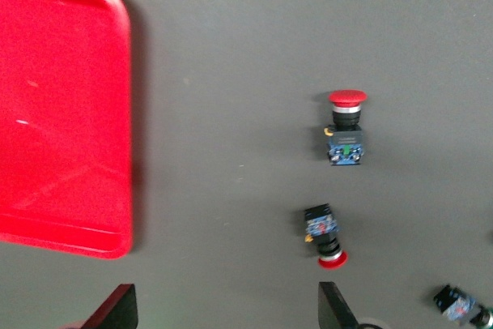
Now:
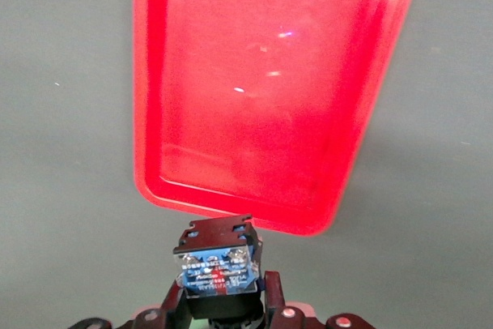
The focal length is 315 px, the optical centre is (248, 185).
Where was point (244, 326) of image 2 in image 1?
moved
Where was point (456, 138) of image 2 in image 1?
[231, 162]
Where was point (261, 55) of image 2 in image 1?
[33, 90]
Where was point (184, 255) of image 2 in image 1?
moved
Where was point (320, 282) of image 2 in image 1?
[153, 303]
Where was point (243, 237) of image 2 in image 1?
moved
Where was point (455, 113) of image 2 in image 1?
[222, 138]
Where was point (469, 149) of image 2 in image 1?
[245, 171]
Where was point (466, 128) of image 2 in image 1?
[236, 151]
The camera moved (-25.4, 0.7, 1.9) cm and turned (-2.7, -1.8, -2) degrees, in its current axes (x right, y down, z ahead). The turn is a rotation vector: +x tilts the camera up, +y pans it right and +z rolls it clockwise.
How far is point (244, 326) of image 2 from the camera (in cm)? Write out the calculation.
Same point in image 1: it moved, so can't triangulate
Depth ≈ 14.7 cm
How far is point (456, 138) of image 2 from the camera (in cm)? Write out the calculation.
Same point in image 1: (231, 162)
Lens distortion: small
Without the rotation = (231, 162) rotated by (2.7, 1.8, 2) degrees = (242, 147)
Parallax in x = 242 - 456 = -214 px
Pixels from centre = 242 - 248 = -6 px
Depth = (focal length * move right - pixels from centre * move ahead) / parallax = (315 * (-25.4) - (-6) * 1.9) / (-214) = (-8001 - (-11.4)) / (-214) = -7989.6 / (-214) = 37.3 cm
